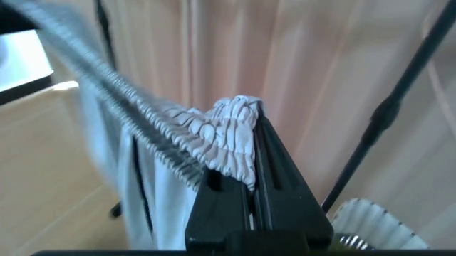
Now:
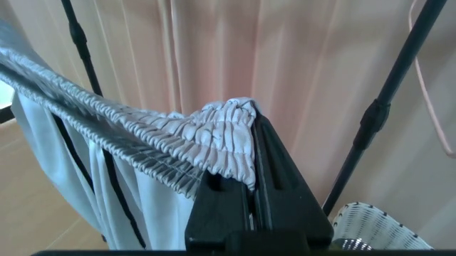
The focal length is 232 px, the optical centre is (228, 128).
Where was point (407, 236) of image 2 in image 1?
[404, 234]
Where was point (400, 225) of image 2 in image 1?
[399, 223]
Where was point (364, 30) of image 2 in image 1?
[381, 31]
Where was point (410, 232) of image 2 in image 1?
[408, 231]
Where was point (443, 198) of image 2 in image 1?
[444, 201]
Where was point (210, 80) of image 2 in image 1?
[225, 71]
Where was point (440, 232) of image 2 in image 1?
[438, 234]
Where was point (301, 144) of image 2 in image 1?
[308, 139]
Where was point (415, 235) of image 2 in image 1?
[413, 234]
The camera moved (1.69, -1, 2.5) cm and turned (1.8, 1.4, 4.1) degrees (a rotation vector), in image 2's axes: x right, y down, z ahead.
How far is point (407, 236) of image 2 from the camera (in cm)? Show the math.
In image 1: (404, 234)
Lens distortion: small
With the camera's turn undone = (404, 234) rotated by (-1.8, -1.4, -4.1) degrees = (405, 228)
Disparity in y = 228 − 236 = -8 px, too small to triangulate
Depth by eye ≈ 59.4 cm
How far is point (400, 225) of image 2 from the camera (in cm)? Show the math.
In image 1: (399, 223)
Lens distortion: small
With the camera's turn undone = (399, 223) rotated by (-1.8, -1.4, -4.1) degrees = (399, 218)
Disparity in y = 218 − 225 = -7 px, too small to triangulate
Depth by eye ≈ 60.4 cm
